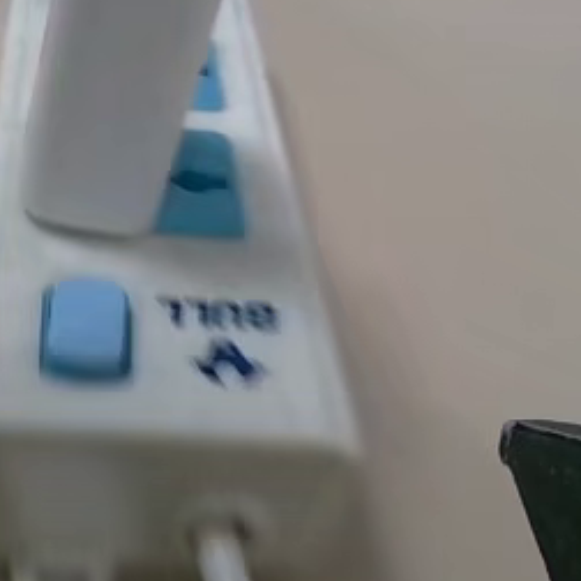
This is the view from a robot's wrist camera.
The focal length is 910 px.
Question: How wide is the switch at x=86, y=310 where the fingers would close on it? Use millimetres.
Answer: 12 mm.

